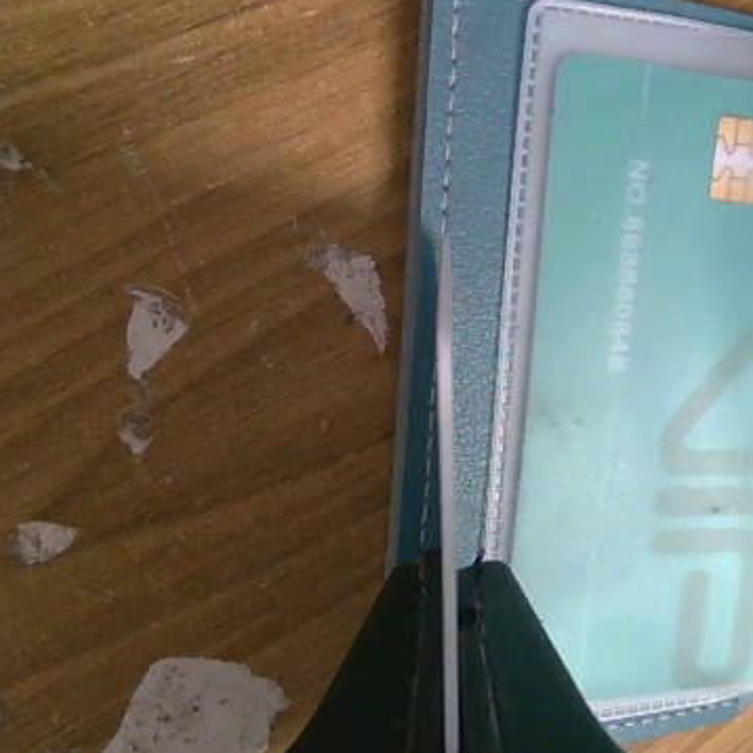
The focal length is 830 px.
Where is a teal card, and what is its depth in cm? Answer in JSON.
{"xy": [726, 215], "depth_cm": 11.0}
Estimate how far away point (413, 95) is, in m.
0.102
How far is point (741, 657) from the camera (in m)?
0.122
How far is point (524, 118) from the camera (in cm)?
10.2
